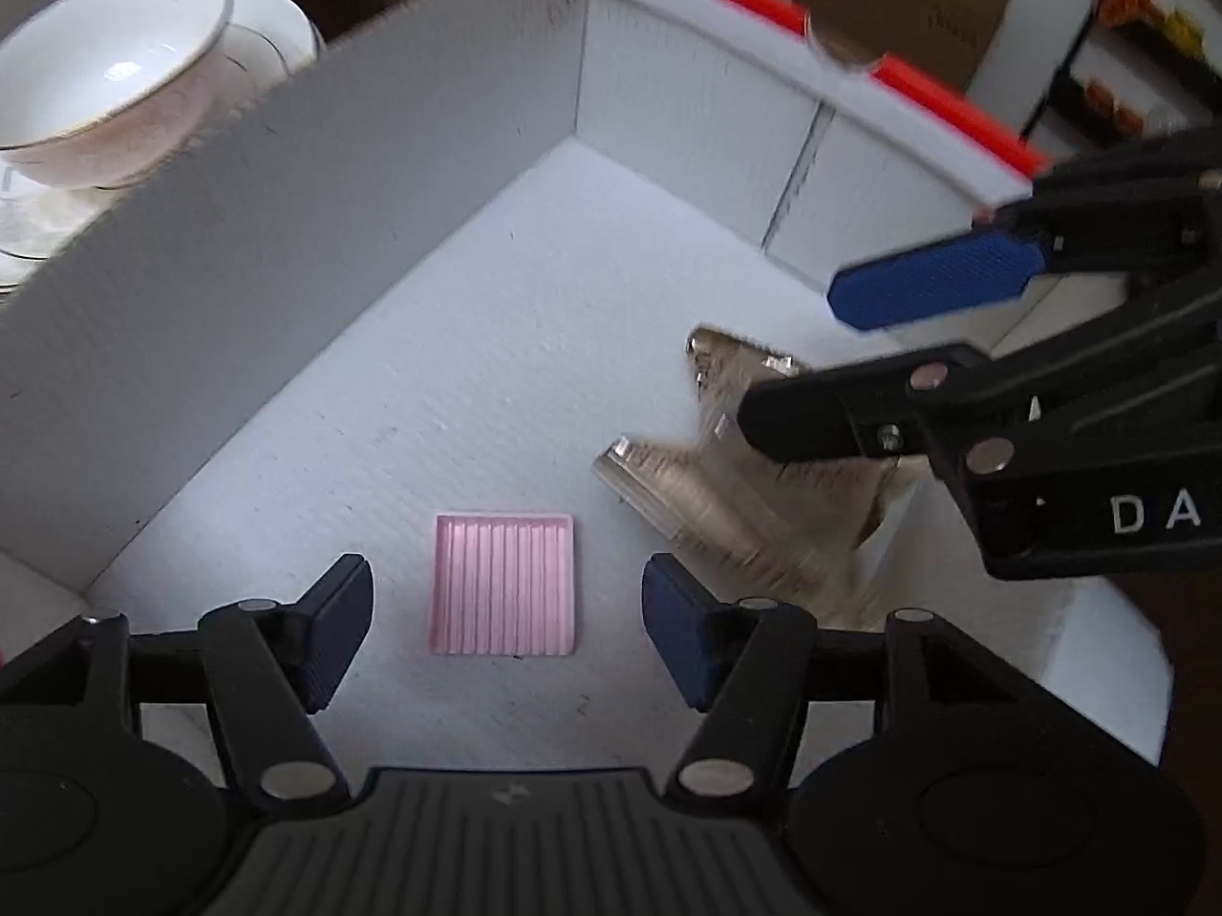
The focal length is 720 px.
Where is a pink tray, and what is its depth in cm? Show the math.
Pixel: (503, 596)
Opposite edges: (502, 654), (504, 514)
Apparent size = sqrt((504 - 502)**2 + (654 - 514)**2) = 140 px
Actual size ~ 4.4 cm
Distance from the camera = focal length * actual size / apparent size = 720 * 4.4 / 140 = 22.6 cm
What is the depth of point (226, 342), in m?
0.206
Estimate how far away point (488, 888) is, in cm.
4.7
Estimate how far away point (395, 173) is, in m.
0.227
